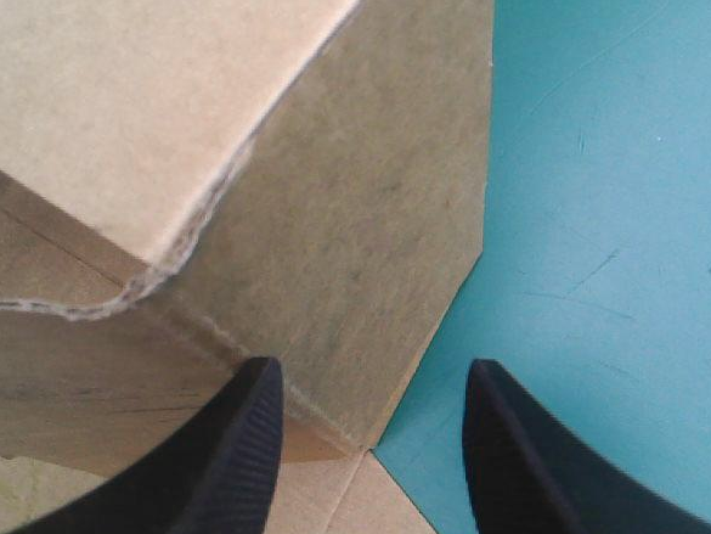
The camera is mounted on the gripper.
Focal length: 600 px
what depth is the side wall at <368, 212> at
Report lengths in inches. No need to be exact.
5
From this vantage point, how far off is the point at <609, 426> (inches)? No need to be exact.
9
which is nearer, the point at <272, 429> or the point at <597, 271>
point at <272, 429>
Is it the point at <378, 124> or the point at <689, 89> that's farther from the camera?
point at <689, 89>
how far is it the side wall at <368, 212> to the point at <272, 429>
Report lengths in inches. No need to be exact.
2
